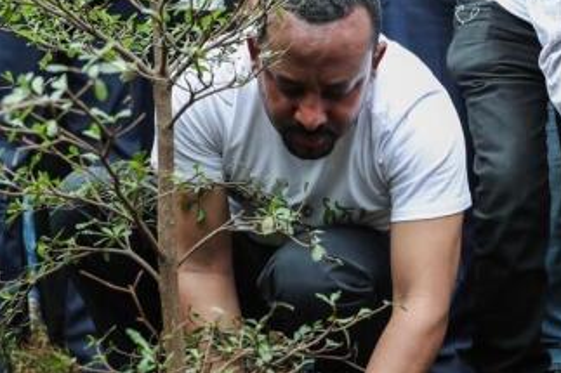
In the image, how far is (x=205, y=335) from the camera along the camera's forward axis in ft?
8.38

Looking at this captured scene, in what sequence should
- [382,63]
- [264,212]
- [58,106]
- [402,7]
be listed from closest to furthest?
1. [58,106]
2. [264,212]
3. [382,63]
4. [402,7]

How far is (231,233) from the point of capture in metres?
3.30

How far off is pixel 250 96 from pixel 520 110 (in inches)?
28.8

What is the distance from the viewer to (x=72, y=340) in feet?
13.2

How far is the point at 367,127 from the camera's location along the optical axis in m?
3.08

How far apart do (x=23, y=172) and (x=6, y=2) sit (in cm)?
31

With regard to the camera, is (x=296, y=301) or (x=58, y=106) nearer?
(x=58, y=106)

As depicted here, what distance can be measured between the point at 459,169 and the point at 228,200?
1.74 feet

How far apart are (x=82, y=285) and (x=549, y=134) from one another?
1.72m

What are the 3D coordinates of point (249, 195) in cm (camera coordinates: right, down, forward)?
(-6, 2, 275)

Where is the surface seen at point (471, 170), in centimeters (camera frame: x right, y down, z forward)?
(55, -4, 406)

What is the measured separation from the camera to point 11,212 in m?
2.50

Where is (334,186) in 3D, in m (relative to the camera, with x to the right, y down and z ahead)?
(0.12, 0.00, 3.15)

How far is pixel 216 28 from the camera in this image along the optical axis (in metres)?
2.47

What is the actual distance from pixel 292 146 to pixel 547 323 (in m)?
1.68

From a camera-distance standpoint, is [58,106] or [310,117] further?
[310,117]

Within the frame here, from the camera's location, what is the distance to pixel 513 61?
11.3 feet

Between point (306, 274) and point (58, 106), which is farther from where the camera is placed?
point (306, 274)

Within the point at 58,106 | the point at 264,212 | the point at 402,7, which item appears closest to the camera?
the point at 58,106

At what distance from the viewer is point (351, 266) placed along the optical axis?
311 cm

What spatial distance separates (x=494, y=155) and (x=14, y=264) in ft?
4.96

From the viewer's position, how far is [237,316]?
301cm
